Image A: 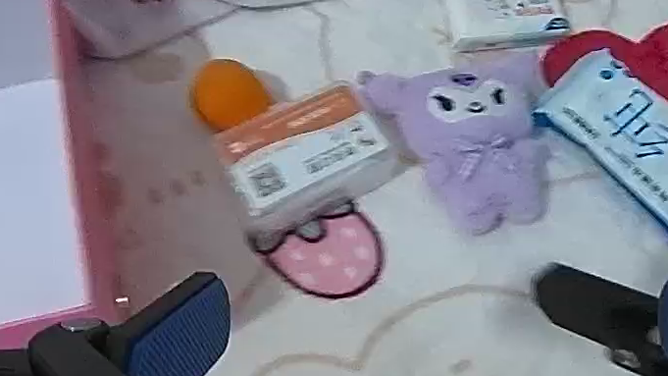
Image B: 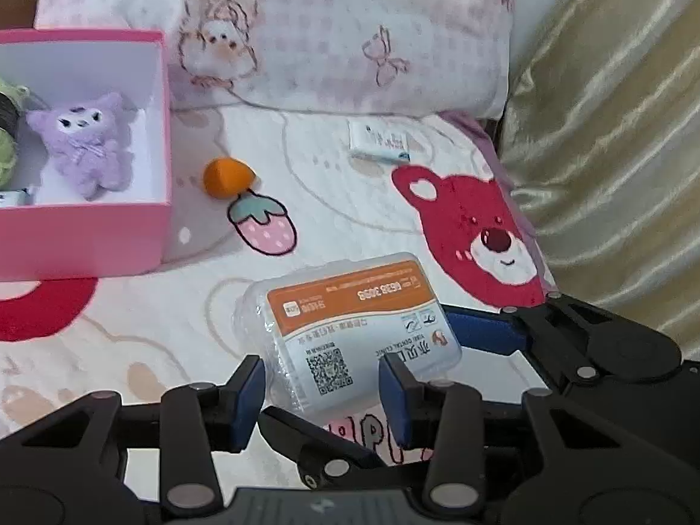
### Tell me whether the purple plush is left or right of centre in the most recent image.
Left

